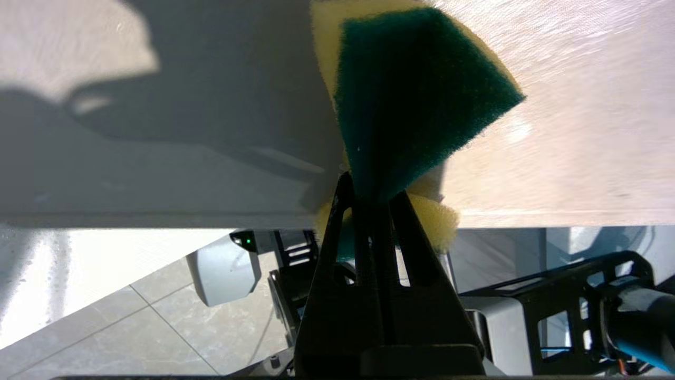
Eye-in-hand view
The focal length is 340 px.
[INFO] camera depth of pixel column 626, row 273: 451 mm.
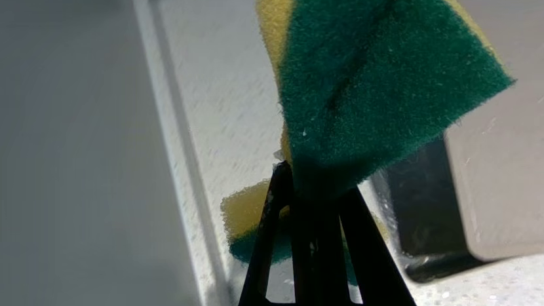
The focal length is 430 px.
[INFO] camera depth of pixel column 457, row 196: 379 mm.
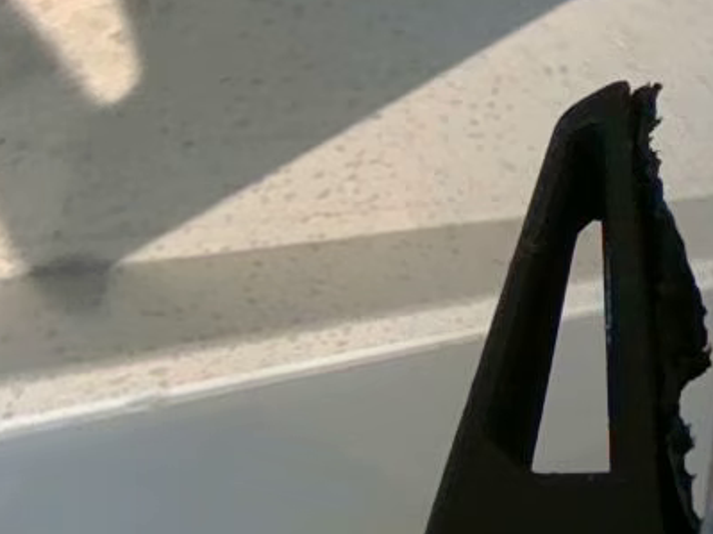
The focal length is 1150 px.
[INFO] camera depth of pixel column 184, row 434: 372 mm.
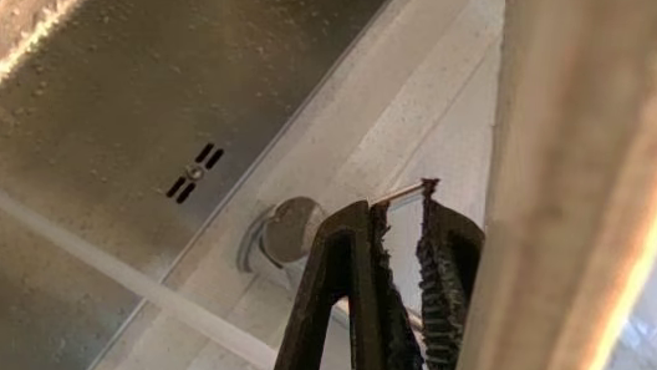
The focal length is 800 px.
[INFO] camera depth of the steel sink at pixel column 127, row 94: 581 mm.
